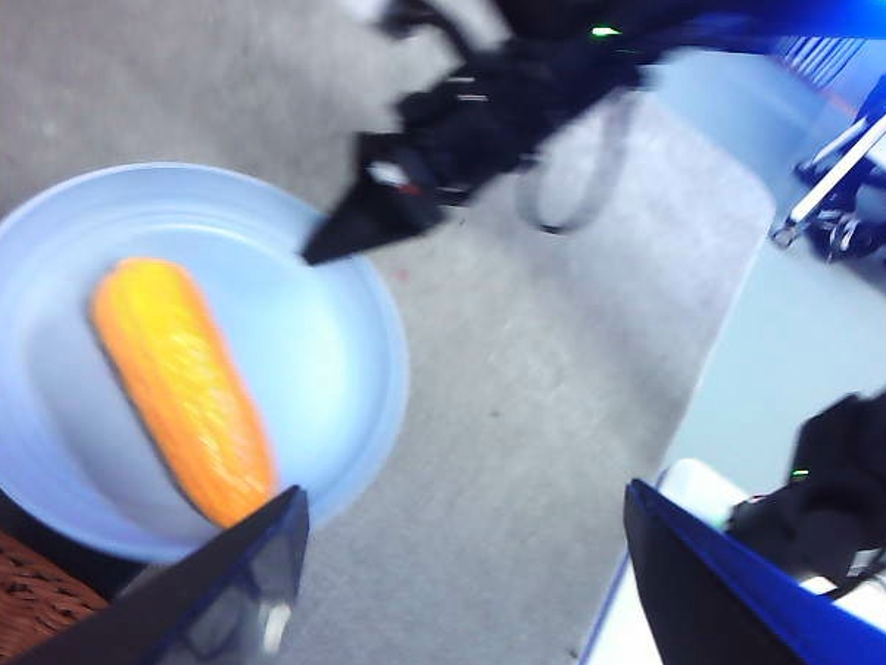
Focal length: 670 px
How far to the side of the end effector does the basket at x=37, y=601 lie?
Centering the tool tip on the basket calls for a sideways translation of 181 mm left.
Which is closer to the end-of-arm tool, the plate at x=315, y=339 or the corn?
Checking the plate against the corn, the one nearer my gripper is the corn.
Vertical offset of the basket w.r.t. gripper axis, end-effector frame.
In tool coordinates, the vertical delta from the gripper's pointing axis to the basket is 129 mm down.
